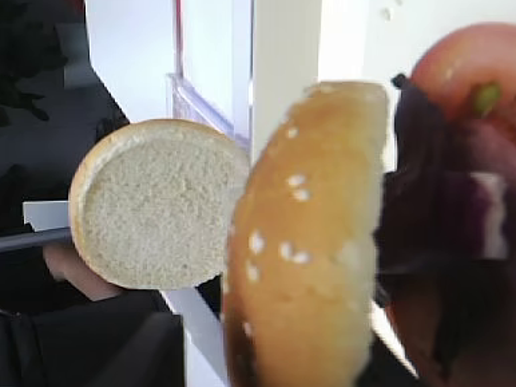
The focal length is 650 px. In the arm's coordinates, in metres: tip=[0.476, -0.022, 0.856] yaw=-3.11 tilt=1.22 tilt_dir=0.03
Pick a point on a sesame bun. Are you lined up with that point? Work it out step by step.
Sesame bun: at (300, 275)
Where the gripper would land if lowered vertically: (462, 319)
Gap right in the image ≈ 0.023 m (measured parallel to the ground, though from here the point appears left of the landing spot)
Gap up in the image ≈ 0.030 m
Image right, in the arm's axes = (cos(yaw), sin(yaw)) = (cos(-3.11), sin(-3.11)) = (-1.000, -0.032)
Image up, in the arm's axes = (-sin(yaw), cos(yaw)) = (0.032, -1.000)
Move = gap right × image right + gap up × image up = 0.023 × (-1.000, -0.032) + 0.030 × (0.032, -1.000) = (-0.022, -0.031) m
Goal = tip + move = (0.476, -0.022) + (-0.022, -0.031) = (0.454, -0.053) m
Length of the move = √((-0.022)² + (-0.031)²) = 0.038 m
Lined up (within 0.02 m)? 0.038 ≥ 0.02, so no
